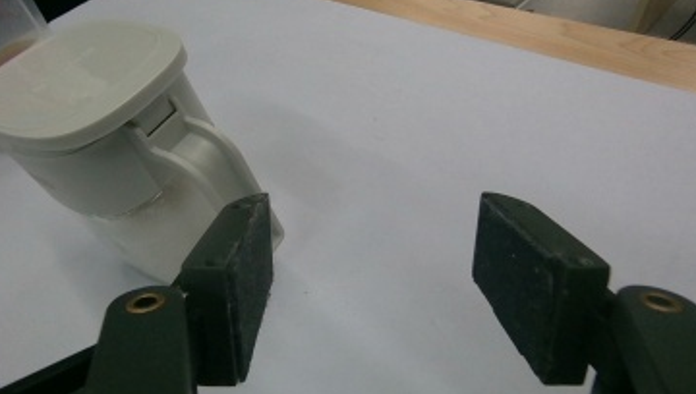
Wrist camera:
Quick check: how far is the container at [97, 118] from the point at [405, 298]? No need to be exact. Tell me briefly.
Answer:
Roughly 15 centimetres.
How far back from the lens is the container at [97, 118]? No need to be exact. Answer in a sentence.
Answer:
That's 14 centimetres.
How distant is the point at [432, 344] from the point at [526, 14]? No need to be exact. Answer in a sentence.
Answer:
I get 33 centimetres.
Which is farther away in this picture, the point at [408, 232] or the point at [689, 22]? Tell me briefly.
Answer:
The point at [689, 22], I'd say.
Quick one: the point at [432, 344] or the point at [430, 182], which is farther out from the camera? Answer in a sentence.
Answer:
It would be the point at [430, 182].
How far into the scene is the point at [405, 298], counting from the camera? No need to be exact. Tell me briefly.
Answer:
20 centimetres or so.
